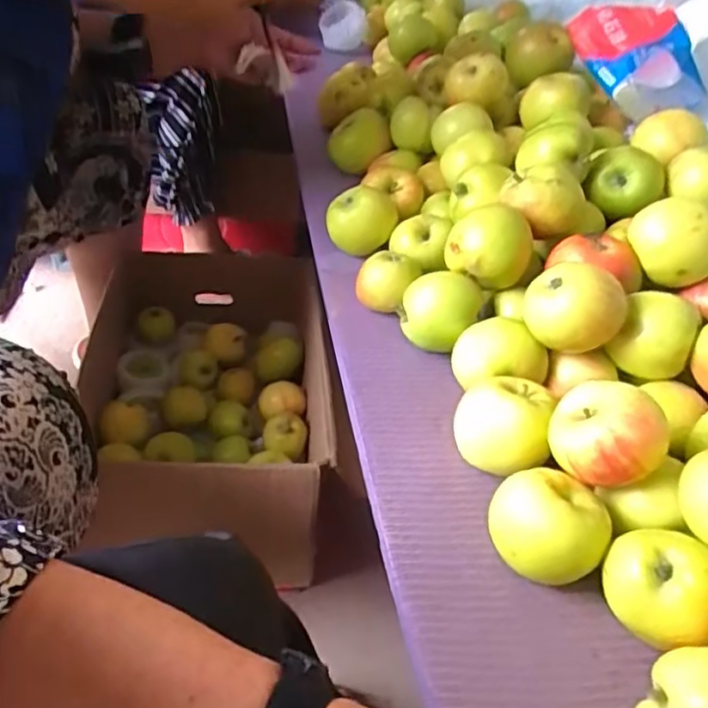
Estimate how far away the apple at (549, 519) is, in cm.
39.6
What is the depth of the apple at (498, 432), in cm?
45.3
